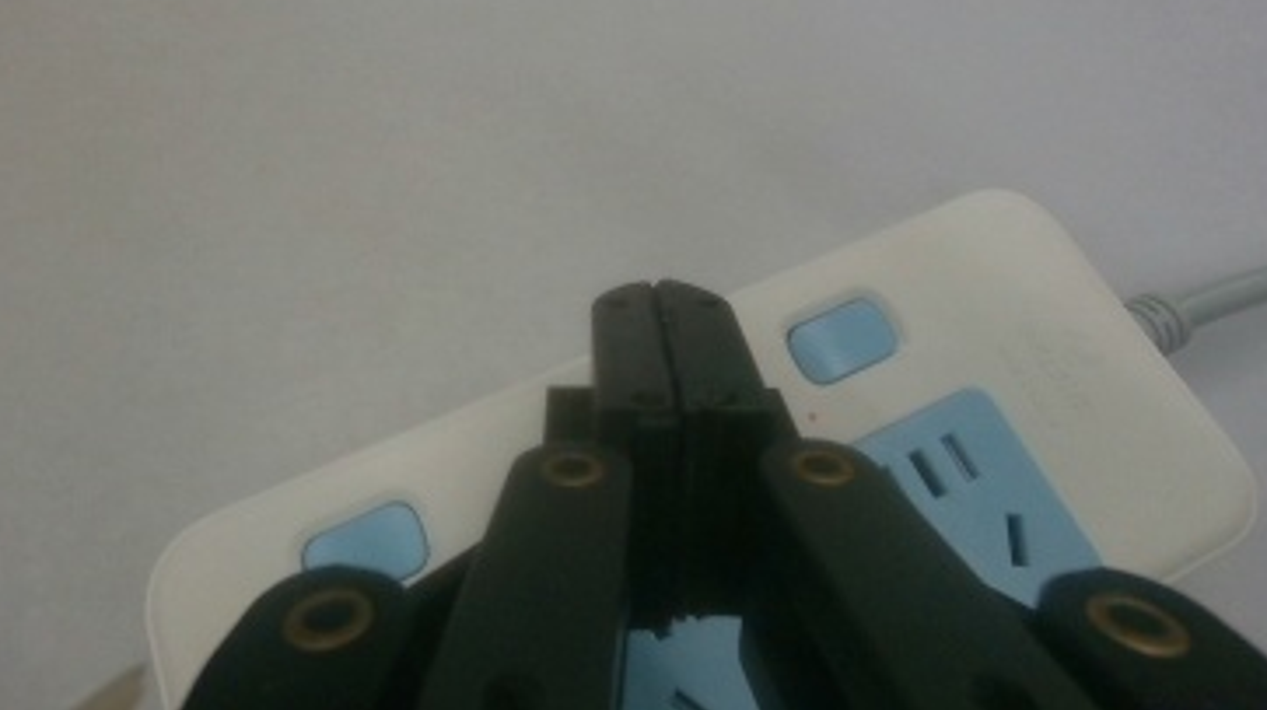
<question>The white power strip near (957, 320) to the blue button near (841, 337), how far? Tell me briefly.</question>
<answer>roughly 2.1 cm</answer>
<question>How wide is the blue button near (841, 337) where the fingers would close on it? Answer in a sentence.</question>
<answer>That'd be about 1.1 cm.</answer>
